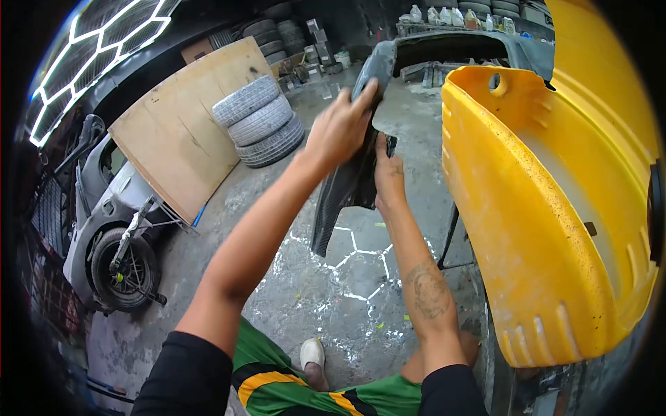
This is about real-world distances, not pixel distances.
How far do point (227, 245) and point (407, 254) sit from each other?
0.262 metres

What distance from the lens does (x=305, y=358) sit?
71.7 centimetres

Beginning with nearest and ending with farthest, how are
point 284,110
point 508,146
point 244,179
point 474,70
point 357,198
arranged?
point 508,146
point 474,70
point 357,198
point 284,110
point 244,179

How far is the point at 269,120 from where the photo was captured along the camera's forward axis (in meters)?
1.533

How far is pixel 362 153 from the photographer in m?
0.365

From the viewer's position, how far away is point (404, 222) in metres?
0.324

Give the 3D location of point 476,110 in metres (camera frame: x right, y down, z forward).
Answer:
(0.149, -0.112, 0.177)

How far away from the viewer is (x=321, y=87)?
3.583 metres

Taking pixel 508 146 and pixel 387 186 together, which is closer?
pixel 508 146

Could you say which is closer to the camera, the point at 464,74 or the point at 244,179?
the point at 464,74

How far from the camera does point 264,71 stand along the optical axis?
7.027 ft

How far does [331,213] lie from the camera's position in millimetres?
396

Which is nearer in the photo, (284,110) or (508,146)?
(508,146)

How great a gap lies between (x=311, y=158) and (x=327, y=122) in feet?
0.195

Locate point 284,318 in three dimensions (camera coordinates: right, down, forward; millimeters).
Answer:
(-263, 503, 898)

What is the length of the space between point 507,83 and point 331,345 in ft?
3.266

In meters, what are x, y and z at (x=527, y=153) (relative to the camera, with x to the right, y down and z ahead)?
(0.155, -0.049, 0.120)

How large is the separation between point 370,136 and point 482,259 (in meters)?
0.271

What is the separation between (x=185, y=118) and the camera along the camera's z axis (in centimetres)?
146.3

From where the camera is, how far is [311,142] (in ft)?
1.013

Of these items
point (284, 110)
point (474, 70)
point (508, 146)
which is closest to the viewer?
point (508, 146)

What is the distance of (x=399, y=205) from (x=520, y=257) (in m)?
0.209

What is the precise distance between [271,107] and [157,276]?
1.777m
